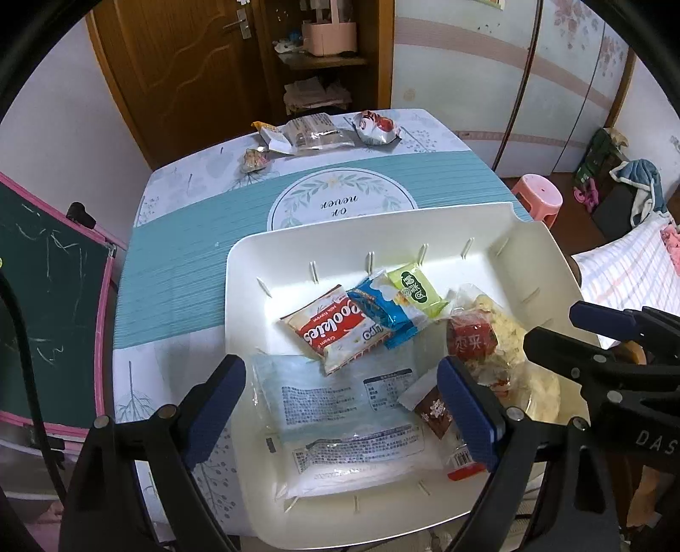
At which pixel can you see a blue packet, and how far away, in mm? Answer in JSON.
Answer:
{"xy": [383, 314], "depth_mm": 229}

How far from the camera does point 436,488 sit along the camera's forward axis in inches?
6.49

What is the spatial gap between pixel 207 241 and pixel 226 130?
4.392ft

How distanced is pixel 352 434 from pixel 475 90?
1268 millimetres

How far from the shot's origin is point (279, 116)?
122.4 centimetres

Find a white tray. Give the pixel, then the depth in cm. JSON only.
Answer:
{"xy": [238, 263], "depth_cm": 20.9}

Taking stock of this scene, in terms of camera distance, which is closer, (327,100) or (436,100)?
(436,100)

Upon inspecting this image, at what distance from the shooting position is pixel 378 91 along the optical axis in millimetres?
729

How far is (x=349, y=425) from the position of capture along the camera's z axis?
167 millimetres

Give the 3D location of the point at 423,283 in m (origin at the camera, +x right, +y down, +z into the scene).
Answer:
(0.087, -0.004, 0.256)

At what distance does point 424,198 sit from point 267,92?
4.353ft

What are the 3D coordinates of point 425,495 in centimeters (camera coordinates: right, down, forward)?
(7.5, 17.9, 16.2)

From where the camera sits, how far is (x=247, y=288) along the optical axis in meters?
0.23

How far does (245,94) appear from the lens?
107.5cm

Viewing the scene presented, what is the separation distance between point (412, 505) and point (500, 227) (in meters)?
0.30

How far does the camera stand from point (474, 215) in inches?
9.07

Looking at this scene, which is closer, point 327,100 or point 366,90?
point 366,90

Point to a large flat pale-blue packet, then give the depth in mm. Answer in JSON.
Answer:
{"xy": [332, 404], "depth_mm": 176}

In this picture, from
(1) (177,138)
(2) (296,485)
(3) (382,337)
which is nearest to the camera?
(2) (296,485)

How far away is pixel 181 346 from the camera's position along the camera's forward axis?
255 millimetres
